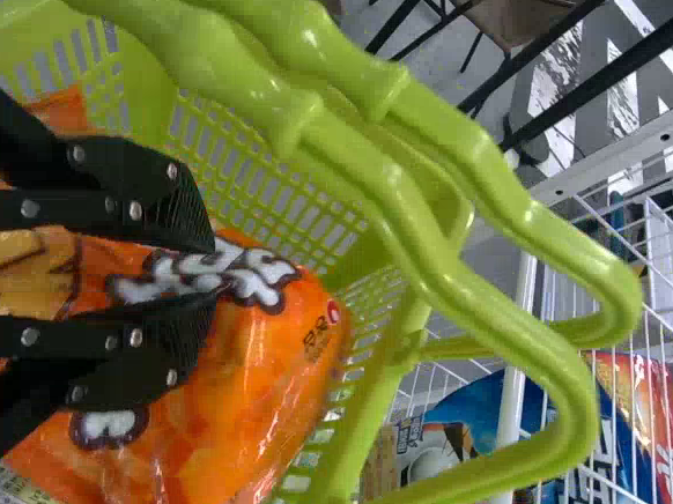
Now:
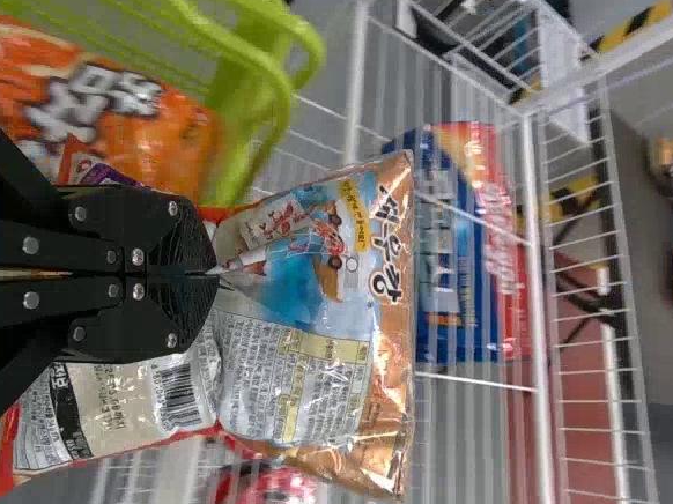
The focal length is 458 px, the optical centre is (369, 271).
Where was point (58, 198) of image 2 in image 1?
on the gripper
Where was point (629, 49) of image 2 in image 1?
out of view
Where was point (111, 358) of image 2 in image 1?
on the gripper
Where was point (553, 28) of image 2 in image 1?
[659, 225]
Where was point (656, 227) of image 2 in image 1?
out of view
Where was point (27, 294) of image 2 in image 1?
on the gripper
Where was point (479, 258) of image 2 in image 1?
out of view
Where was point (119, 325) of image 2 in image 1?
on the gripper
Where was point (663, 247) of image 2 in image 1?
out of view
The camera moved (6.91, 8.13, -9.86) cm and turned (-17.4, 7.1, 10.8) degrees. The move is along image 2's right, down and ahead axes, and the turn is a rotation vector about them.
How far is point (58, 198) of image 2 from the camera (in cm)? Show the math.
Match in image 1: it moves with the camera, so can't triangulate
Estimated depth ≈ 10.9 cm
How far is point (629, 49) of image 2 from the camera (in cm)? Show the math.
Match in image 1: out of view, so can't triangulate
Estimated depth ≈ 46.8 cm
